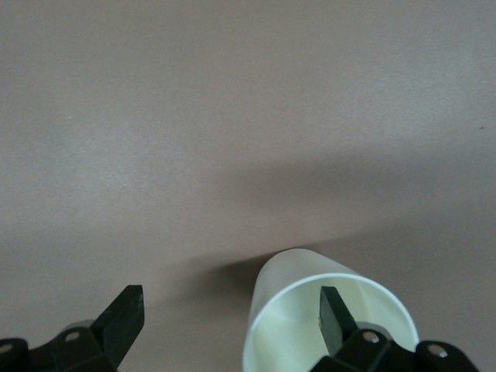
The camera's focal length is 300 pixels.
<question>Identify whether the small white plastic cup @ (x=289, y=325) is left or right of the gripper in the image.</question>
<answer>That's right.</answer>
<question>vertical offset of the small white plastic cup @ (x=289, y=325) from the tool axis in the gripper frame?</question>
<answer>The gripper should go 4 cm down.</answer>
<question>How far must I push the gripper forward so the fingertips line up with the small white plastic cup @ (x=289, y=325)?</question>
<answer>Looks like 4 cm.</answer>
